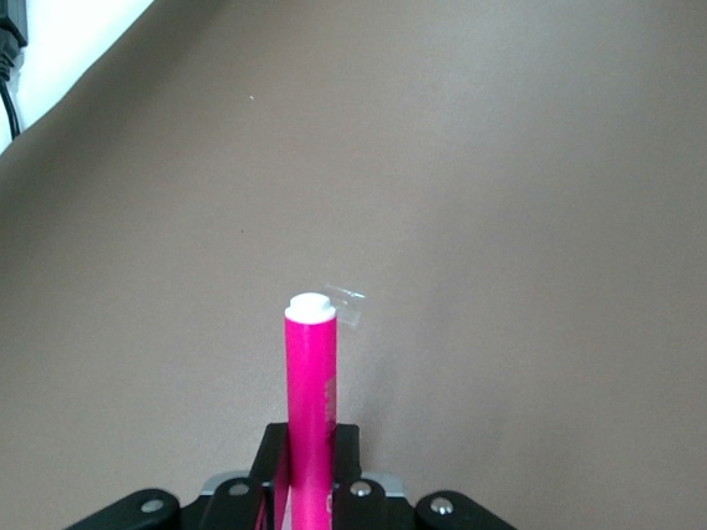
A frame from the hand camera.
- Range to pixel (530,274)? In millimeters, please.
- Its depth is about 321 millimeters.
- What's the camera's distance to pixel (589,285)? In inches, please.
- Estimated at 12.5 inches.
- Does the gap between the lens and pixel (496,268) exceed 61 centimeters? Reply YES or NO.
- NO
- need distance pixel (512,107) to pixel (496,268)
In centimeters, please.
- About 14.5 centimeters.
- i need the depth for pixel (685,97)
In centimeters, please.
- Looks like 39.1 centimeters.
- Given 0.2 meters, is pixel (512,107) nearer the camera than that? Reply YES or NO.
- NO
